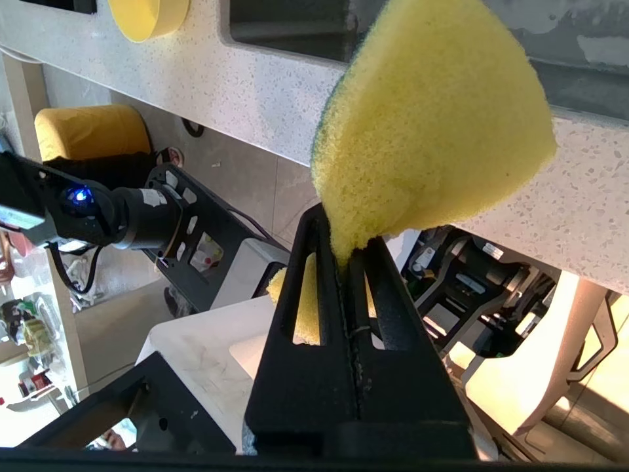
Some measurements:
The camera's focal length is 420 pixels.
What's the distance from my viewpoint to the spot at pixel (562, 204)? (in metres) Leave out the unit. 0.287
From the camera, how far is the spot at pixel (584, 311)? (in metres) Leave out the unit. 0.897
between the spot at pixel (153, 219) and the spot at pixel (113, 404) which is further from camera spot at pixel (153, 219)
